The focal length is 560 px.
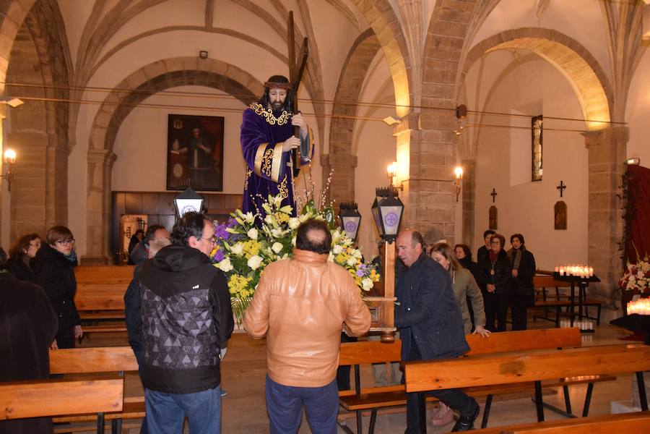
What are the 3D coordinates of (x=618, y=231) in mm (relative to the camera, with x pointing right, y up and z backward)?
(6009, -288, -11422)

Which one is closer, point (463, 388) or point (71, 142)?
point (463, 388)

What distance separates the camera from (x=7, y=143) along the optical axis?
42.2 ft

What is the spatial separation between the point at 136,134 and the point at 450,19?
37.5 ft

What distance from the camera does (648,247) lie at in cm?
1109

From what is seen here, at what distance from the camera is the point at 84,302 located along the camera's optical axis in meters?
7.78

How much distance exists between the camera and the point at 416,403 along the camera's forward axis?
4.05 metres

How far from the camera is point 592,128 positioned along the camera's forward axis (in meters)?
11.8

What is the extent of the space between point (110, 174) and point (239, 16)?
5.90 metres

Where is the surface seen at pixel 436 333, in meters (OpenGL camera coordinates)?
(0.82, -0.85, -4.11)

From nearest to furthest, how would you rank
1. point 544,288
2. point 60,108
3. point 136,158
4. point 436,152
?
point 436,152 < point 544,288 < point 60,108 < point 136,158

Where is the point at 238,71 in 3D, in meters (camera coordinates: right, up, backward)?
(-2.39, 4.03, -15.46)

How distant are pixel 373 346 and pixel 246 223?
161 cm

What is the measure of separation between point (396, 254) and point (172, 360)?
2.27 meters

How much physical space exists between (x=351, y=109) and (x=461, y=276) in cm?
991

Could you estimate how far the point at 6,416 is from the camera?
118 inches

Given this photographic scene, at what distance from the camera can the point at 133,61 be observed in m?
14.9

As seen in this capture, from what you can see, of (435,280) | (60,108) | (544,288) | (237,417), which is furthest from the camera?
(60,108)

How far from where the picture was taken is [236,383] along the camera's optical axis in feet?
20.5

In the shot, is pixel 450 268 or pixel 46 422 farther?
pixel 450 268

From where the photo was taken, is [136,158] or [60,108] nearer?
[60,108]

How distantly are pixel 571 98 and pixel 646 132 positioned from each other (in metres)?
2.34

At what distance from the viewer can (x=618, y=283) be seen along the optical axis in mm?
11016
